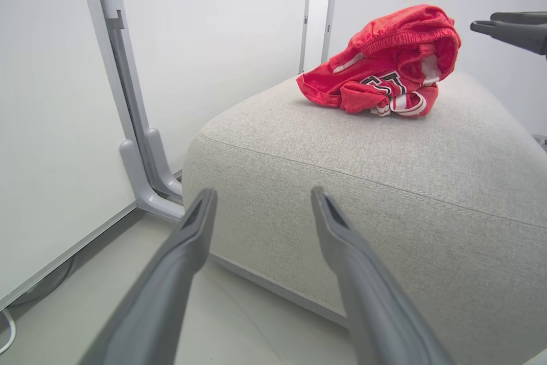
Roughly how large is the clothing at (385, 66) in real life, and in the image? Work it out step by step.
Physical span ~ 14.9 cm
Edges: (359, 32), (422, 114)
Apparent span = sqrt((422 - 359)**2 + (114 - 32)**2) = 103 px
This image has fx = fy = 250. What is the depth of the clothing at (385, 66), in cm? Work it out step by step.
Distance from the camera = focal length * physical span / apparent span = 250 * 14.9 / 103 = 36.2 cm
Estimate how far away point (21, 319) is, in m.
0.456
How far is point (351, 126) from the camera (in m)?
0.356
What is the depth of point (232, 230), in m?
0.400
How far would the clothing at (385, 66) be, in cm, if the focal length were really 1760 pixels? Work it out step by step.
Distance from the camera = focal length * physical span / apparent span = 1760 * 14.9 / 103 = 254.6 cm
